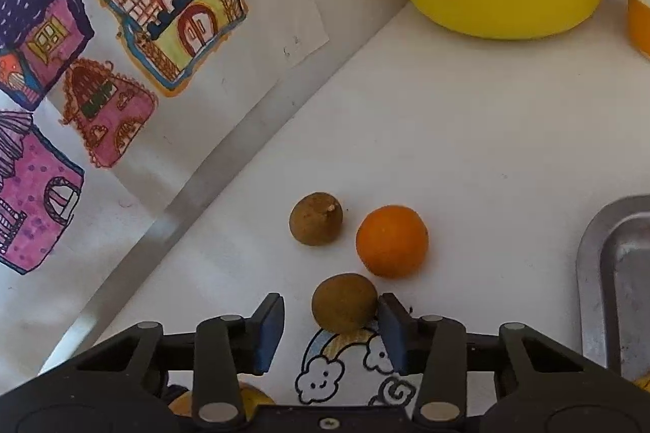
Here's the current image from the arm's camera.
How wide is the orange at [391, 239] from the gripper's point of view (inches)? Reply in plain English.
Edge to edge, the orange at [391, 239] spans 1.3 in.
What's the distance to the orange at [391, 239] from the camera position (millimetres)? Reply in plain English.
The estimated depth of the orange at [391, 239] from the camera is 161 mm.
